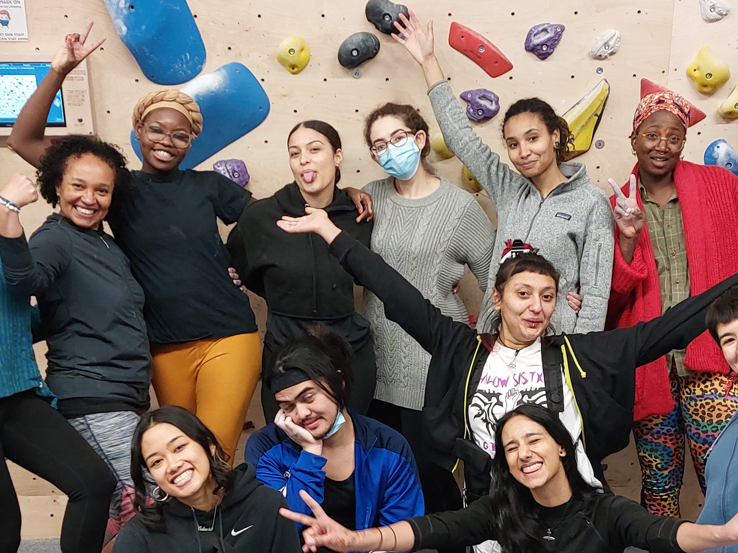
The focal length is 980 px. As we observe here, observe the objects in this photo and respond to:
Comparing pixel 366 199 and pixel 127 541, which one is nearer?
pixel 127 541

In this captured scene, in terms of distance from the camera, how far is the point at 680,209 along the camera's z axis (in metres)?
2.85

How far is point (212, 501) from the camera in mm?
2197

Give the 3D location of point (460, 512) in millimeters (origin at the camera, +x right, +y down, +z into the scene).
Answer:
(215, 554, 2252)

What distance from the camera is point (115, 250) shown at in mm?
2758

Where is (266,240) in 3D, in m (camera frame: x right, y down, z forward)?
(-0.30, -0.10, 2.88)

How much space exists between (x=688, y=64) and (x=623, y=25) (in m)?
0.26

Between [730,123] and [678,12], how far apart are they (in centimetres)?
41

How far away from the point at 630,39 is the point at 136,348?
189 centimetres

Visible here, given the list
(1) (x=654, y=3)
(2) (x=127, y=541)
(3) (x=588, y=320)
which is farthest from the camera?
(1) (x=654, y=3)

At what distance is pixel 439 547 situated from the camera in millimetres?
2444

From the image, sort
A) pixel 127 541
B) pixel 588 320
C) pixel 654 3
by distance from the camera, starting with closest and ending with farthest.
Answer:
pixel 127 541
pixel 588 320
pixel 654 3

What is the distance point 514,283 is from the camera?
2.42 m

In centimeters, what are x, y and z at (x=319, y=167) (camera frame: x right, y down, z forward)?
(-14, -31, 281)

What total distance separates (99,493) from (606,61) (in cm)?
211

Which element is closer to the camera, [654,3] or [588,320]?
[588,320]

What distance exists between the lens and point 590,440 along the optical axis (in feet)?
7.90

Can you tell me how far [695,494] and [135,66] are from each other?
96.8 inches

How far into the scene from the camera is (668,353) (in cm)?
262

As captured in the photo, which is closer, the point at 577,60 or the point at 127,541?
the point at 127,541

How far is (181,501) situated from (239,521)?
14 cm

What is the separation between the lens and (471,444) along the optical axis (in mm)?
2506

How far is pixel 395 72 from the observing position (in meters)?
3.31
